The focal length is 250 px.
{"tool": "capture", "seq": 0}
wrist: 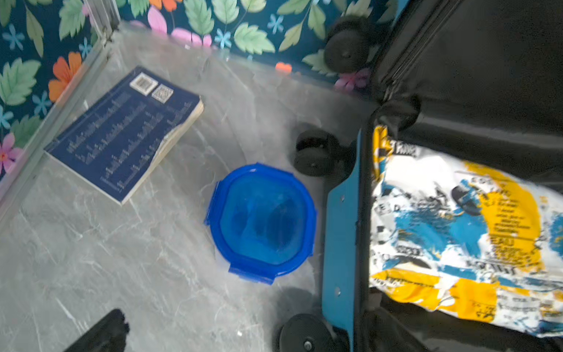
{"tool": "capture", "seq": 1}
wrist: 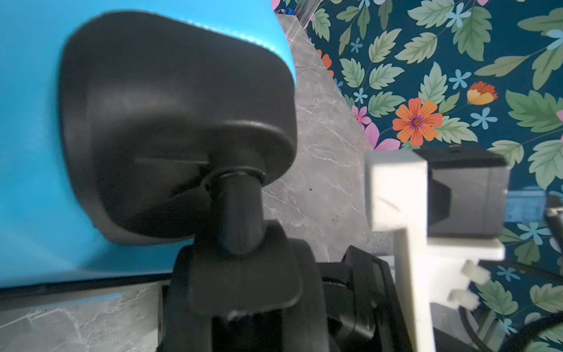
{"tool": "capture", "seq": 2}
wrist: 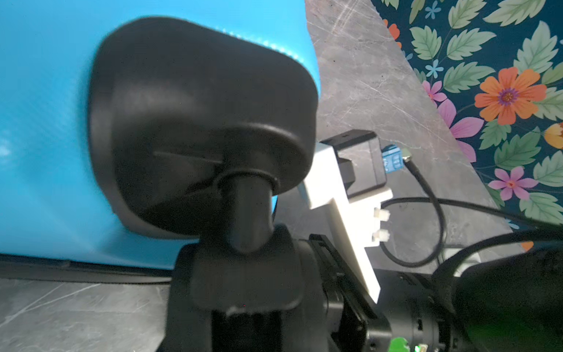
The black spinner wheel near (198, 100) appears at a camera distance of 5.7 centimetres.
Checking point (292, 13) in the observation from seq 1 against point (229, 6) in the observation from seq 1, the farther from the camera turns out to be point (292, 13) in the observation from seq 1.
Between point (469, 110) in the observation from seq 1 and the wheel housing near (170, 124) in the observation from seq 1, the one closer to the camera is the wheel housing near (170, 124) in the observation from seq 1.
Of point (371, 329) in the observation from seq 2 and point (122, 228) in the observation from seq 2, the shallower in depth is point (122, 228) in the observation from seq 2.
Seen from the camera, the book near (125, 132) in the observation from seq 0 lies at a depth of 32.5 centimetres.
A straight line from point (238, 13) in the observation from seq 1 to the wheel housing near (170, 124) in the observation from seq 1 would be 3.9 centimetres long.
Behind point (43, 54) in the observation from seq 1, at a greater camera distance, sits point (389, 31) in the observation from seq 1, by 45.5 centimetres.
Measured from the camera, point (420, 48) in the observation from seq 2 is 52.6 centimetres away.
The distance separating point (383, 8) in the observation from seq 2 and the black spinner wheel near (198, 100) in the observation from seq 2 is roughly 64.6 centimetres.
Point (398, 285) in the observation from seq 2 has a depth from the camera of 17.2 centimetres.
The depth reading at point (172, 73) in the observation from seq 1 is 5.8 centimetres.
